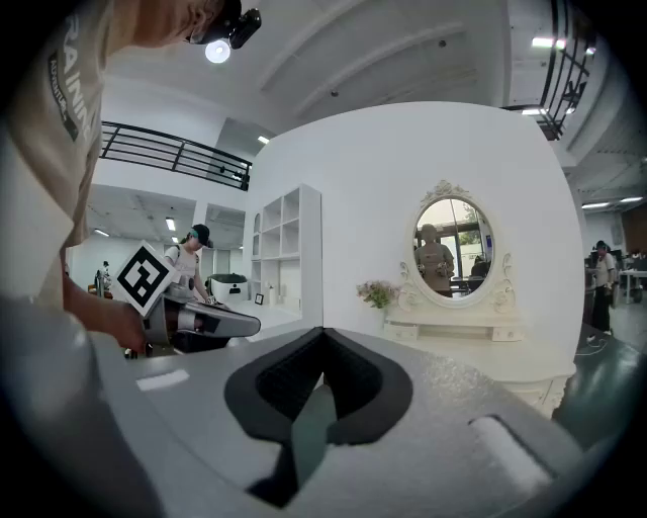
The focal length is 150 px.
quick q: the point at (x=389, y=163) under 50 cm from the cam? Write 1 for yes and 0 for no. 0
